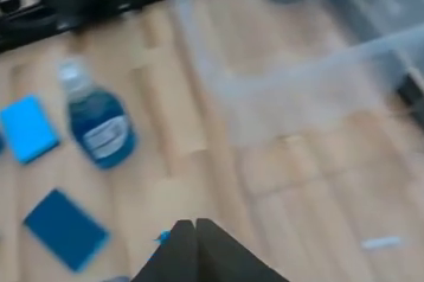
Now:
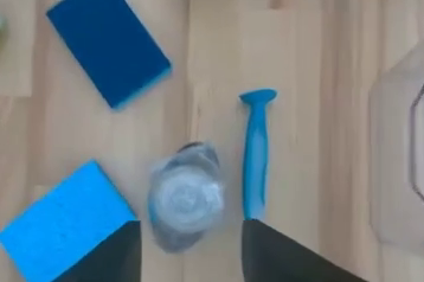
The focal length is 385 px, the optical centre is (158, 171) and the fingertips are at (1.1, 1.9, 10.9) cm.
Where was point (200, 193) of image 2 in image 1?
out of view
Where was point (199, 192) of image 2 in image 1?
out of view
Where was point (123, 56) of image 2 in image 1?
[76, 235]
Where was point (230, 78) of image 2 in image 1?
[149, 229]
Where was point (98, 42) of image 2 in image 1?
[59, 231]
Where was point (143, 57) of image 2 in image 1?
[89, 232]
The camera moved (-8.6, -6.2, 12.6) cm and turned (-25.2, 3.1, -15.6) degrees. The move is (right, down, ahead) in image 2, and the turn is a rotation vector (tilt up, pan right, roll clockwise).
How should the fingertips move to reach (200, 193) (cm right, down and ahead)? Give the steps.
In image 1: out of view, so can't triangulate
Depth by eye ~ 16.2 cm
Right of the camera = (x - centre x) * depth / focal length = (200 - 158) * 16.2 / 385 = 1.8 cm
Down from the camera = (y - centre y) * depth / focal length = (193 - 171) * 16.2 / 385 = 0.9 cm
From the fingertips = (right, down, depth) - fingertips = (1.8, 0.9, 16.2) - (1.1, 1.9, 10.9) = (0.7, -1.0, 5.3) cm
Between the fingers? no
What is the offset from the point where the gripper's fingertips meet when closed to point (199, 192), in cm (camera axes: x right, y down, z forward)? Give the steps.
In image 1: out of view, so can't triangulate
Depth by eye ~ 16.2 cm
Right of the camera = (x - centre x) * depth / focal length = (199 - 158) * 16.2 / 385 = 1.7 cm
Down from the camera = (y - centre y) * depth / focal length = (192 - 171) * 16.2 / 385 = 0.9 cm
From the fingertips = (right, down, depth) - fingertips = (1.7, 0.9, 16.2) - (1.1, 1.9, 10.9) = (0.6, -1.0, 5.3) cm
Between the fingers? no
